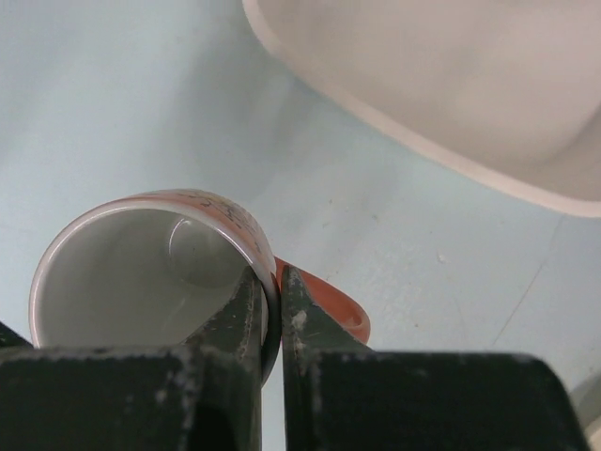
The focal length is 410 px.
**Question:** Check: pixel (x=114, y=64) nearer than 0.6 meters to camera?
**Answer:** Yes

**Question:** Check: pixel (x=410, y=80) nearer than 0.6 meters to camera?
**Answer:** Yes

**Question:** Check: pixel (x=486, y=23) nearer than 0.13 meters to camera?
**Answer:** No

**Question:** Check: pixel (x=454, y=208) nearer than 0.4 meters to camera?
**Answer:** Yes

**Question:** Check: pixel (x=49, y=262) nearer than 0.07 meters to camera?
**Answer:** No

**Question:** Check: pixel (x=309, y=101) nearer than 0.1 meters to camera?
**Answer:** No

